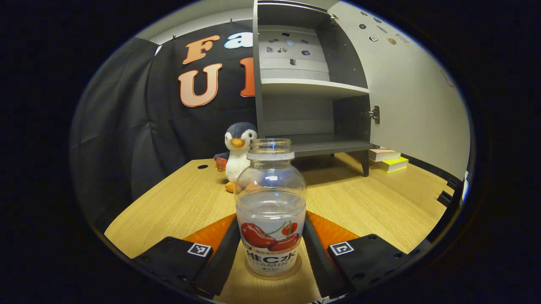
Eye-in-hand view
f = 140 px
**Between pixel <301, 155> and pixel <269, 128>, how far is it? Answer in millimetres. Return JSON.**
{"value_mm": 306}

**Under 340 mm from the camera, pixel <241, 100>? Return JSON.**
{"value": false}

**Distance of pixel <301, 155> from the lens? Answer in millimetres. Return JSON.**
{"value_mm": 339}

